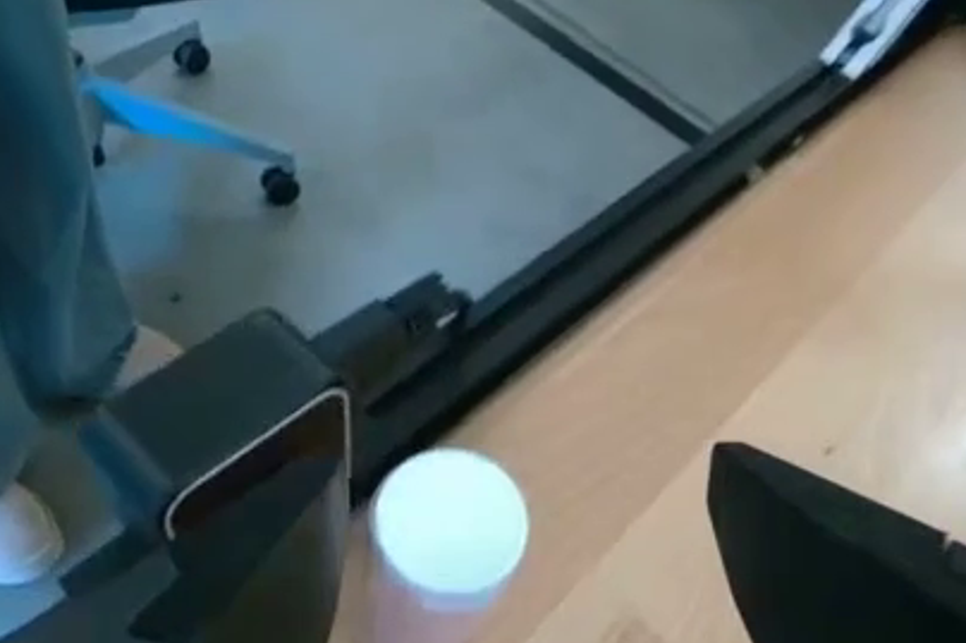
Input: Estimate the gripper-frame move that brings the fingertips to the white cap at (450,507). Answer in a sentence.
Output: To touch the white cap at (450,507), the robot must shift its gripper 1.3 cm left, 1.7 cm down and 1.8 cm forward.
